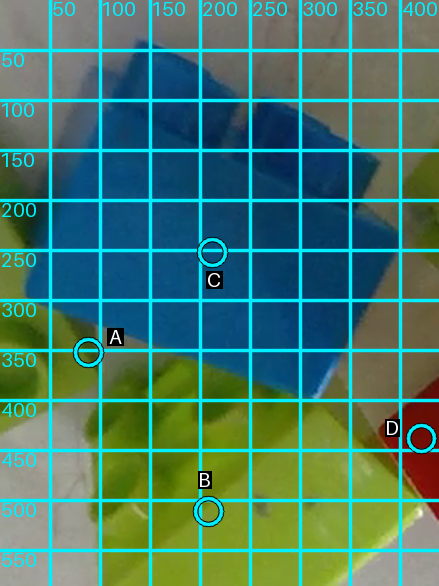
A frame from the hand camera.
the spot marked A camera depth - 9.3 centimeters
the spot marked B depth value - 8.7 centimeters
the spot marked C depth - 7.6 centimeters
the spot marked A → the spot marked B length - 2.1 centimeters
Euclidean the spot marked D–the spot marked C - 5.6 centimeters
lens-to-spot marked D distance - 11.8 centimeters
